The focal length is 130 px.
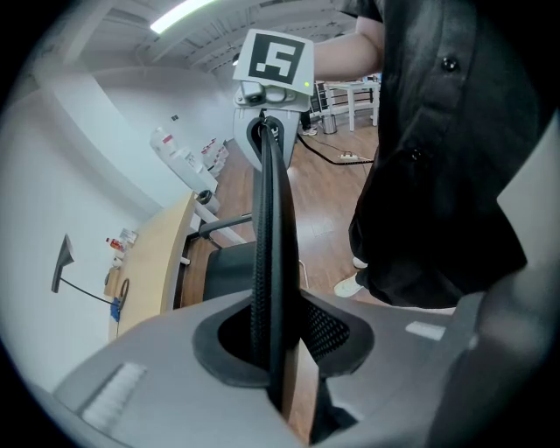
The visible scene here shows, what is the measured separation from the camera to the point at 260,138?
0.605ft

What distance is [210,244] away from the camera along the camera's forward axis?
4.928 ft

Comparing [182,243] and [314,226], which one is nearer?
[182,243]

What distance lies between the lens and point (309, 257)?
1035 mm

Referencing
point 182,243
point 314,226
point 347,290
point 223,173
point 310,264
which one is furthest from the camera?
point 223,173

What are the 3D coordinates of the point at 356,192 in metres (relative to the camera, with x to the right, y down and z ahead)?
(0.760, -0.299, 1.162)

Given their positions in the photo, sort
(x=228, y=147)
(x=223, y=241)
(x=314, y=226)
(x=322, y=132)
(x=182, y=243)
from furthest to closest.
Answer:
(x=228, y=147) → (x=322, y=132) → (x=223, y=241) → (x=314, y=226) → (x=182, y=243)

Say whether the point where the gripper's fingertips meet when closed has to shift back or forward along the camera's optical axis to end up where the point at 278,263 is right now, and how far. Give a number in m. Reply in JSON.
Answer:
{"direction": "back", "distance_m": 0.031}

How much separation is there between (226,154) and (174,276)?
124.42 inches

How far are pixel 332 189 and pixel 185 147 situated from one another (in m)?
2.138

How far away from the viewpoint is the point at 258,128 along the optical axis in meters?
0.171

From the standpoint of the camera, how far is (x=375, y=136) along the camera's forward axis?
1494mm

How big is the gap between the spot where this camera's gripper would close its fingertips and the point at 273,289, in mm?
42

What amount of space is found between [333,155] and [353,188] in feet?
2.154

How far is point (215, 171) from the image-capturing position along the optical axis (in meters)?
2.412

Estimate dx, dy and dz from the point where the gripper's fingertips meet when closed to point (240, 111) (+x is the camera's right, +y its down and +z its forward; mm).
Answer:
(-61, -204, 31)

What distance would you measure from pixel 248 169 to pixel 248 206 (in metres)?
0.911

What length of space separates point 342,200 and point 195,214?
5.864 ft

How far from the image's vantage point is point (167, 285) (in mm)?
391

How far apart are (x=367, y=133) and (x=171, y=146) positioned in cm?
293.1

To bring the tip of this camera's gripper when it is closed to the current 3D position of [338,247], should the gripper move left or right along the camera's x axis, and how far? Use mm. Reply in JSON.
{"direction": "right", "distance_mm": 466}

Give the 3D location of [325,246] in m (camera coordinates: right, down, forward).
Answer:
(0.375, 0.189, 1.032)

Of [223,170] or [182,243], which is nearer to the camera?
[182,243]

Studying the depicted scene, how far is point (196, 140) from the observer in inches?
89.96

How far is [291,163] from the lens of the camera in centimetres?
175.0

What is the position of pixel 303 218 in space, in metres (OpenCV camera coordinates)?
(0.228, -0.048, 1.232)

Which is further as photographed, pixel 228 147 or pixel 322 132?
pixel 228 147
